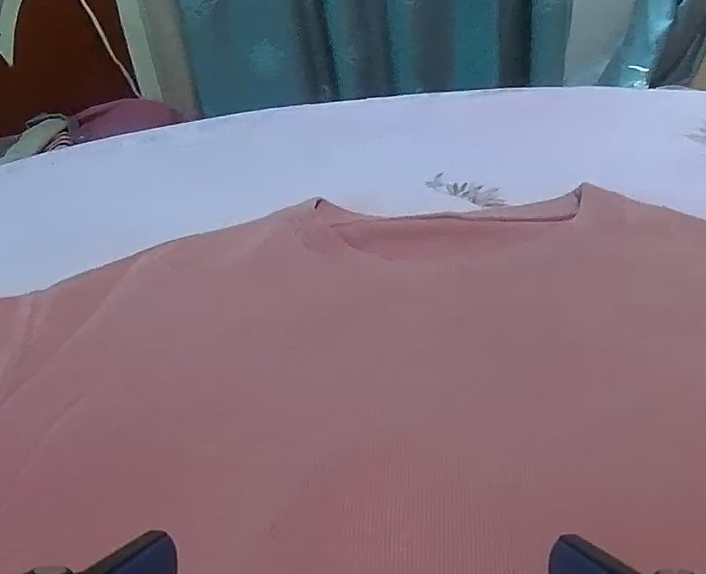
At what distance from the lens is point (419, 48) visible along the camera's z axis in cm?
121.8

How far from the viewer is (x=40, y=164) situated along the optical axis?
532 mm

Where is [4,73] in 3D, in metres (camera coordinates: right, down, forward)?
(-0.875, -0.586, 1.271)

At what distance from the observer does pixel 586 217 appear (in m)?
0.332

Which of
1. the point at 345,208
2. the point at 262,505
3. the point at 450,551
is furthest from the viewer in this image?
the point at 345,208

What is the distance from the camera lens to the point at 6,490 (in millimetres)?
224

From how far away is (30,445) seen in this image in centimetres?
24.3

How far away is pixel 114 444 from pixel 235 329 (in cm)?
8.2

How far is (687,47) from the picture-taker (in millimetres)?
1084

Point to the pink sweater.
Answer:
(380, 415)

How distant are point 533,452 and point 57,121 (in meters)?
1.408

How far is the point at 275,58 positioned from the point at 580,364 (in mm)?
1148

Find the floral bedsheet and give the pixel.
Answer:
(220, 174)

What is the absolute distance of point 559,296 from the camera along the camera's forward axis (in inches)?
11.09

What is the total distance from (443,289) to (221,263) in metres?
0.128

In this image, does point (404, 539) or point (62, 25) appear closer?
point (404, 539)

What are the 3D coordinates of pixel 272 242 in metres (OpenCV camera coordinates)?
(-0.047, -0.027, 0.345)

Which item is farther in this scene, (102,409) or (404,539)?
(102,409)

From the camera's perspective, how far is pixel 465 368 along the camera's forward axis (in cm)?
25.1
